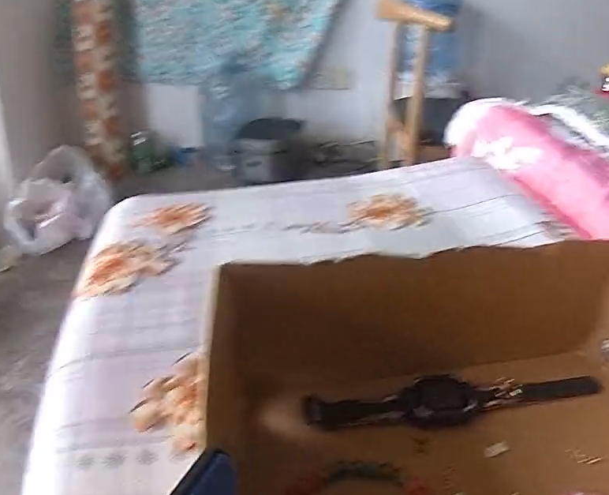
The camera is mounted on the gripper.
**Give the 3D distance separating the box near 411,297 and the point at 26,431. (in metres)**
Approx. 0.95 m.

**Estimate depth: the box near 411,297. (in metres)**
Approx. 0.32 m.

**Which one is more distant from the lens: the point at 162,486 or the point at 37,184?**
The point at 37,184.

